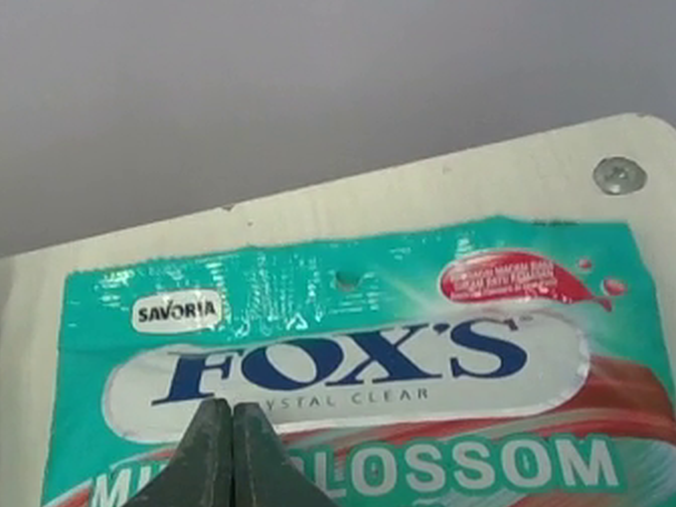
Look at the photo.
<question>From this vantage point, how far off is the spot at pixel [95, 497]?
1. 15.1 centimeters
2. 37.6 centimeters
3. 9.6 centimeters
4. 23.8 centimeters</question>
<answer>1</answer>
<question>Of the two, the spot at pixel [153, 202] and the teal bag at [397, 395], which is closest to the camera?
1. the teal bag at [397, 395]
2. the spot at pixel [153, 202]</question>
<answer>1</answer>
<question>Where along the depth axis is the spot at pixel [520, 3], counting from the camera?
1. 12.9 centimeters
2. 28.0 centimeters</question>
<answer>2</answer>
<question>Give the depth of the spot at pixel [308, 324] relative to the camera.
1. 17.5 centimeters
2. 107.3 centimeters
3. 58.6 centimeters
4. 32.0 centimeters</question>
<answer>1</answer>
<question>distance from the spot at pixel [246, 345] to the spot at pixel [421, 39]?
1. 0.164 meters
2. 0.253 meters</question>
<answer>1</answer>
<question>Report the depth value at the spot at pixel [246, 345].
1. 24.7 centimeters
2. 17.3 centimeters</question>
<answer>2</answer>
